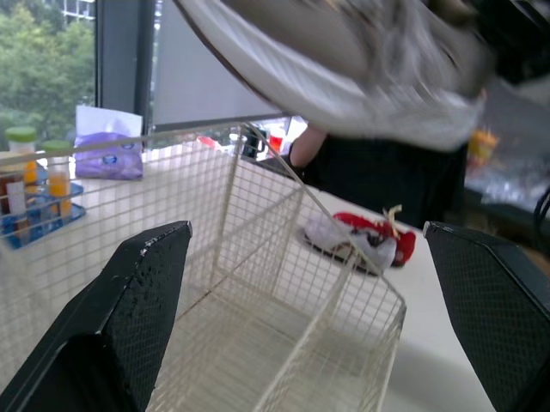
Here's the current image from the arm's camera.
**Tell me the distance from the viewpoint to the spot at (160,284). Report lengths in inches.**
3.0 inches.

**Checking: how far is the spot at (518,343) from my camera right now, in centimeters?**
6.3 centimeters.

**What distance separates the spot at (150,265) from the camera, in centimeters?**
7.2 centimeters.

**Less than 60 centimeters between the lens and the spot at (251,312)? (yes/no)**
Yes.

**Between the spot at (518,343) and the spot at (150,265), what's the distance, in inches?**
2.9 inches.

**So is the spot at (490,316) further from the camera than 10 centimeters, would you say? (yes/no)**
No.

